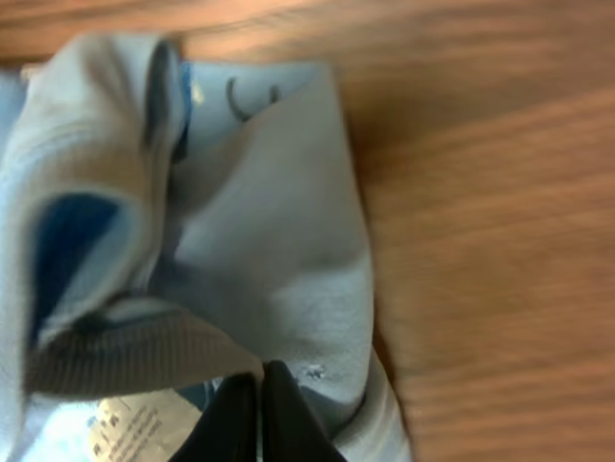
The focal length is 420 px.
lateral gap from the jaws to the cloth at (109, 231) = Left by 42 millimeters
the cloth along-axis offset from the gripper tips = 36 millimeters
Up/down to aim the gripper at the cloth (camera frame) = Up
